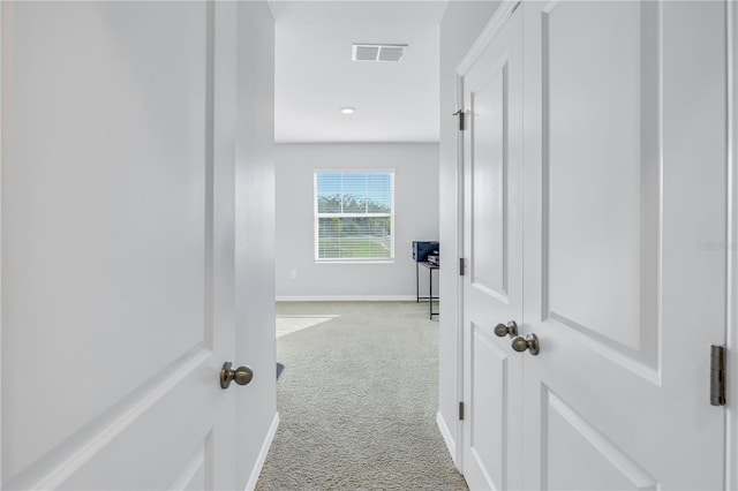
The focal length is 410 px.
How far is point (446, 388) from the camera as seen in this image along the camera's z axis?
7.74ft

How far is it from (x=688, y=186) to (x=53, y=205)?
88 cm

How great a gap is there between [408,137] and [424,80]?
265 centimetres

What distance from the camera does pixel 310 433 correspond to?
244 centimetres

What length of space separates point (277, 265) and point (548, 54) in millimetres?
6066

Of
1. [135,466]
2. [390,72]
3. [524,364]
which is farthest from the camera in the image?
[390,72]

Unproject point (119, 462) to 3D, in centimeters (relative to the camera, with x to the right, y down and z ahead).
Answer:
(-34, 29, 56)

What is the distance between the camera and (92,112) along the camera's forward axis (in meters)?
0.52

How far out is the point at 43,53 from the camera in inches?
17.1

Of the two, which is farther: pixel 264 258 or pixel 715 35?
pixel 264 258

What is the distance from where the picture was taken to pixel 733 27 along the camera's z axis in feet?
1.93

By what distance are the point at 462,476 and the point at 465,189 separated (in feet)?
4.58

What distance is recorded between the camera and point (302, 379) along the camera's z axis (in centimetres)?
333

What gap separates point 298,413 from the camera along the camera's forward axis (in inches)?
107

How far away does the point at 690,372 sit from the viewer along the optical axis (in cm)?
65

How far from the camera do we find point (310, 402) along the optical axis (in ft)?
9.47

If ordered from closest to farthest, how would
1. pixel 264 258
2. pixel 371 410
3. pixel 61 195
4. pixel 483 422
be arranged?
1. pixel 61 195
2. pixel 483 422
3. pixel 264 258
4. pixel 371 410

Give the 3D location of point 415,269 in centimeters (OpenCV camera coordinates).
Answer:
(77, 39, 686)

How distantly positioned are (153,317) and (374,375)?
9.73 ft

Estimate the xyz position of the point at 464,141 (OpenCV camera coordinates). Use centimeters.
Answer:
(46, -51, 201)

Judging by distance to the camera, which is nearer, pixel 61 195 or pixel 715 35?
pixel 61 195

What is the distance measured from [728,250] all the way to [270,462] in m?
2.17
